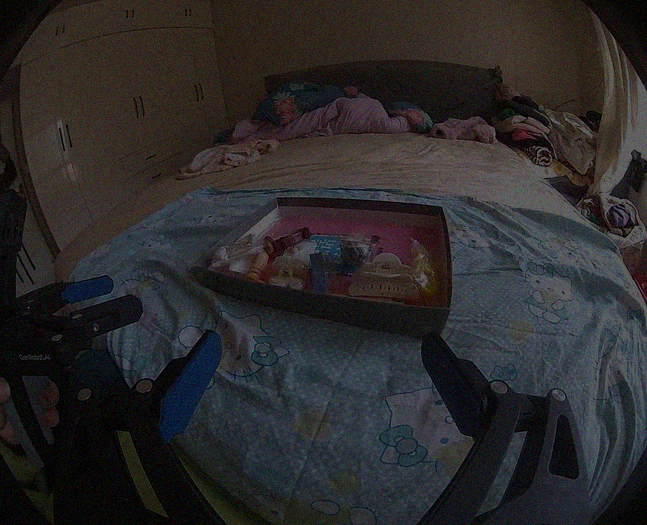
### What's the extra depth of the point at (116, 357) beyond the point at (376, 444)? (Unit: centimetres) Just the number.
8.0

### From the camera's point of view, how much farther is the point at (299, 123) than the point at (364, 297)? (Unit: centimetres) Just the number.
113.4

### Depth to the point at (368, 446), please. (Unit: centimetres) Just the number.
14.9

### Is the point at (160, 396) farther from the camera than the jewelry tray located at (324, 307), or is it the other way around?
jewelry tray located at (324, 307)

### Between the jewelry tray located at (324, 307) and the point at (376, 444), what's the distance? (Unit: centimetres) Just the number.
13.8

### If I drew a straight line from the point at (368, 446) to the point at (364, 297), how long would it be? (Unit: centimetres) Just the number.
15.9

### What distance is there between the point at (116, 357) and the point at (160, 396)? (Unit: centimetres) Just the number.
28.5

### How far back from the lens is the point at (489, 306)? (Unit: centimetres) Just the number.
22.5

